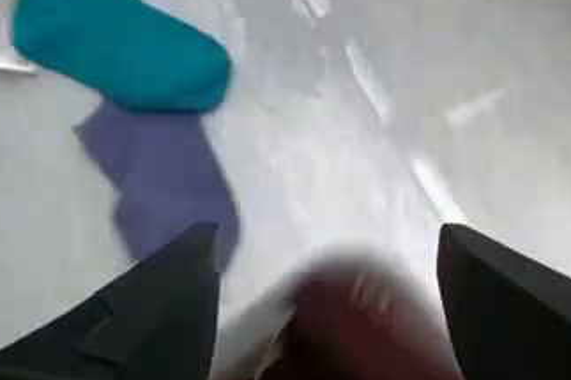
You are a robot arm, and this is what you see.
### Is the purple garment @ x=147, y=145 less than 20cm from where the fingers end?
No.

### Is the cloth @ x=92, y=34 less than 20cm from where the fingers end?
No.

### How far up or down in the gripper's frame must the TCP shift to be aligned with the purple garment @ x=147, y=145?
7.9cm down.

